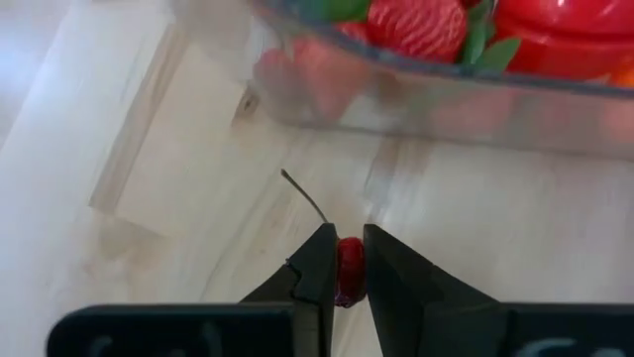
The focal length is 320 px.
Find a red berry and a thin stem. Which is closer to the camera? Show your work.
Red berry: at (417, 28), depth ≈ 10.9 cm
Thin stem: at (284, 174), depth ≈ 14.0 cm
Comparison: 10.9 < 14.0
Answer: red berry
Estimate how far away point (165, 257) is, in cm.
13.6
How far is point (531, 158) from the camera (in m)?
0.143
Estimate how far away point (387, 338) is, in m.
0.079
